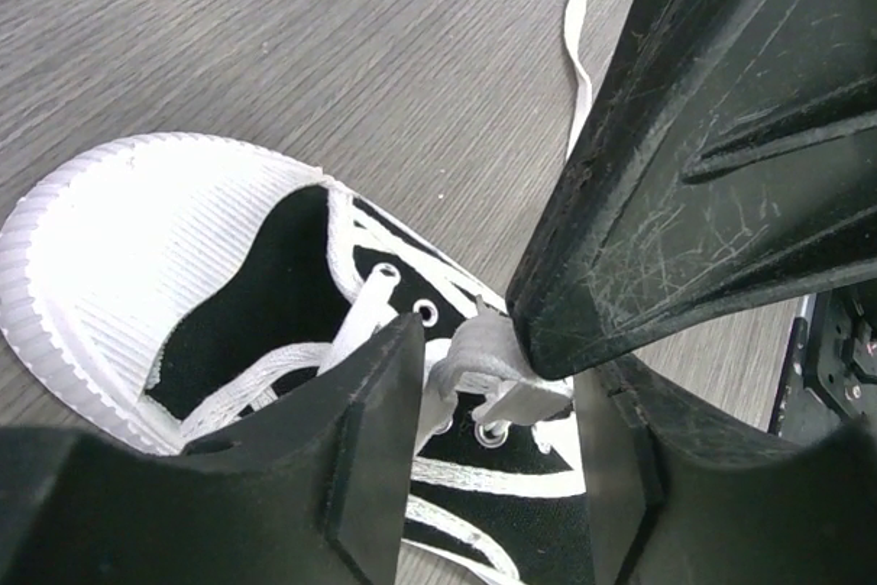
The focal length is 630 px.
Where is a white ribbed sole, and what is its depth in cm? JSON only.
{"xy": [125, 241], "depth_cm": 14.9}
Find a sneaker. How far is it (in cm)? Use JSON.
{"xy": [201, 270], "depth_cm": 15.8}
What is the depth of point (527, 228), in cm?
28.3
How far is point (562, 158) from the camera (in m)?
0.310
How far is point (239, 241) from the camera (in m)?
0.166
